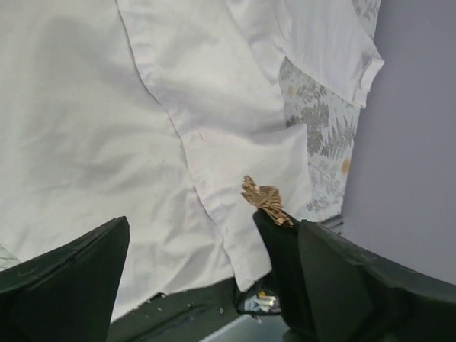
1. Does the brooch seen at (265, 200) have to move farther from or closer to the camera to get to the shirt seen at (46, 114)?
Farther.
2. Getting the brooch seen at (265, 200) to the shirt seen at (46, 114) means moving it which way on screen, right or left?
Left.
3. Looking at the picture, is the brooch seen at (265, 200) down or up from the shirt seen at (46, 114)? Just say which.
Down.
